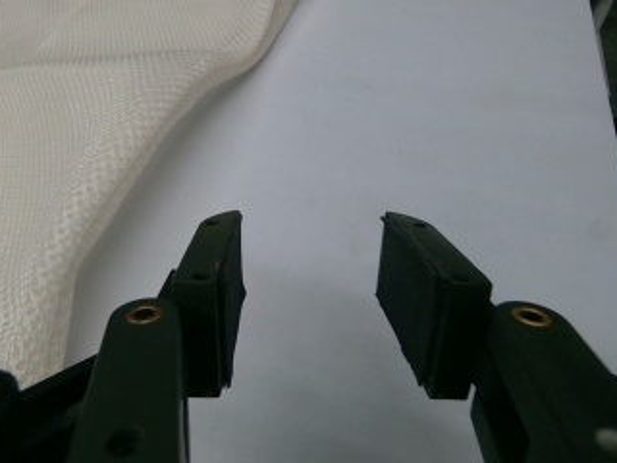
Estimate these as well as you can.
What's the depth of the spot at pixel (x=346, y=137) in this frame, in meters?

0.215 m.

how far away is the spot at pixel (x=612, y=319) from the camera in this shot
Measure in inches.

6.0 in.

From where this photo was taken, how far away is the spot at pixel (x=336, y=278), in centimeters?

16.7 cm.

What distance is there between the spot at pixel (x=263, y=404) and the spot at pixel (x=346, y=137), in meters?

0.134 m.

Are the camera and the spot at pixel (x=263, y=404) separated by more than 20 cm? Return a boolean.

False

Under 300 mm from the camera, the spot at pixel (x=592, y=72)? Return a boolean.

True

